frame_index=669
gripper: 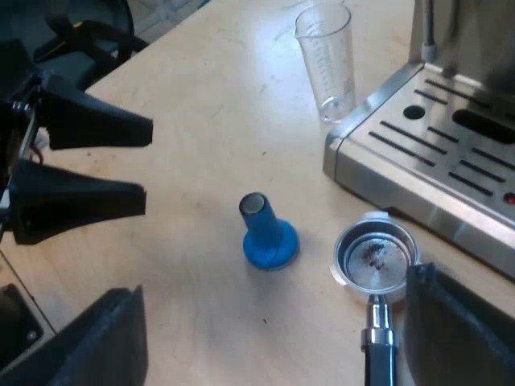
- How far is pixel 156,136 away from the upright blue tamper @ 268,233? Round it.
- Roughly 24 centimetres
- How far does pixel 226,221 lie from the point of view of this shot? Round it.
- Roughly 48 centimetres
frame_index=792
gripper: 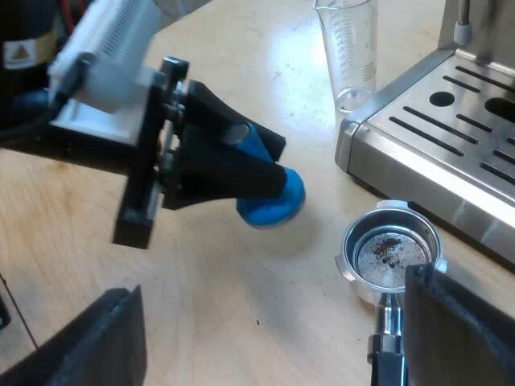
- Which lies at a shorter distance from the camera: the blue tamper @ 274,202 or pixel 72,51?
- Pixel 72,51
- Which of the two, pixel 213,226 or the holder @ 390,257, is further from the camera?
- Pixel 213,226
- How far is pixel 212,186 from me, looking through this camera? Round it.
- Roughly 31 centimetres
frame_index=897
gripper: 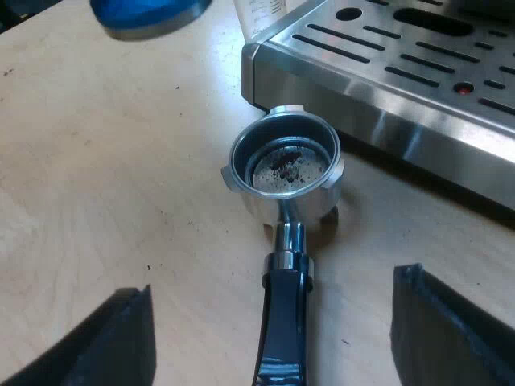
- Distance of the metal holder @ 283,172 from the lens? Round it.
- Roughly 28 centimetres
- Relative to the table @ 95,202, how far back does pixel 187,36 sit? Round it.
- Roughly 14 centimetres
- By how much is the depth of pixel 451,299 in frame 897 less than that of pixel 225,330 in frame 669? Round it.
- 32 centimetres
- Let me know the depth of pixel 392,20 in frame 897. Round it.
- Roughly 34 centimetres
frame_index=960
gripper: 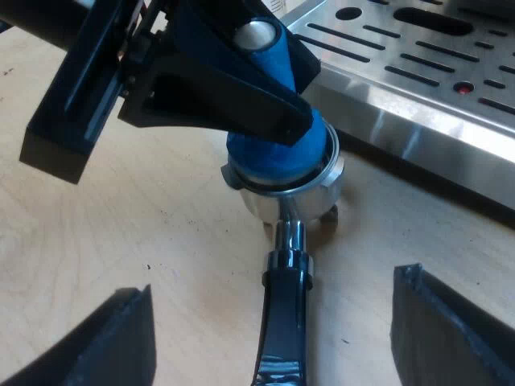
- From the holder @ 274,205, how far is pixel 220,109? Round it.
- Roughly 7 centimetres
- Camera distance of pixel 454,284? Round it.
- Roughly 26 centimetres
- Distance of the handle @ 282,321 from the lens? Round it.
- Roughly 23 centimetres
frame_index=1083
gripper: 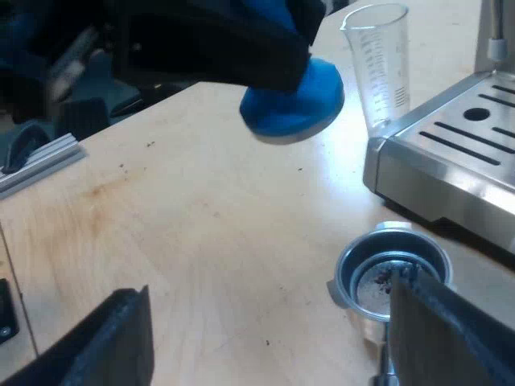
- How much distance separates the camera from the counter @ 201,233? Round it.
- Roughly 43 centimetres
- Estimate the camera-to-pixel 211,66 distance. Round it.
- Roughly 21 centimetres
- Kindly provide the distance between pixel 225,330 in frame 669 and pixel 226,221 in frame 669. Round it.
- Roughly 11 centimetres
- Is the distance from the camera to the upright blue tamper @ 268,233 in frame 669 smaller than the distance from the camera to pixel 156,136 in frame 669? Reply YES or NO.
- YES
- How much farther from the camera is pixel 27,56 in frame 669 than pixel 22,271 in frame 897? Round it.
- 89 centimetres
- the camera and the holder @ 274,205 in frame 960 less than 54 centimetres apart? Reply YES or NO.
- YES
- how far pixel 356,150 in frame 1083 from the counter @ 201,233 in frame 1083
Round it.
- Roughly 17 centimetres
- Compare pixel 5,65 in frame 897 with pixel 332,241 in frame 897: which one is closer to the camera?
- Pixel 332,241 in frame 897
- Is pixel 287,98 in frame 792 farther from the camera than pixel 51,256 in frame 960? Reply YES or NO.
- YES
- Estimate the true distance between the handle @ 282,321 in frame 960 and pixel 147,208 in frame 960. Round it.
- Roughly 15 centimetres
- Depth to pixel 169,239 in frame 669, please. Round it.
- Roughly 49 centimetres
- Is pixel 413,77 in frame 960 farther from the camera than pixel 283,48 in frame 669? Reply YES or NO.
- NO
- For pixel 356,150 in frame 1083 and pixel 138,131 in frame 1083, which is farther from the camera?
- Pixel 138,131 in frame 1083
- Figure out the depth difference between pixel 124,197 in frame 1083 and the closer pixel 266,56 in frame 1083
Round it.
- Roughly 31 centimetres
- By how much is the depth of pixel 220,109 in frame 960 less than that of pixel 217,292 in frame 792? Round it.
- 18 centimetres
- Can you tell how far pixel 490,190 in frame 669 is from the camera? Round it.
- Roughly 37 centimetres
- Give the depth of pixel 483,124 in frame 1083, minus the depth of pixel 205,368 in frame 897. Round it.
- 10 centimetres
